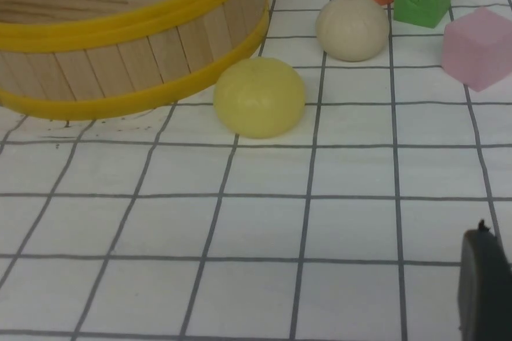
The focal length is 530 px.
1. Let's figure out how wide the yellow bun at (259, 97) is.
~5.6 centimetres
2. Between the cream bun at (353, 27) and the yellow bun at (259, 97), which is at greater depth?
the cream bun
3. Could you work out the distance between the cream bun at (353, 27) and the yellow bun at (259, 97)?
~8.9 centimetres
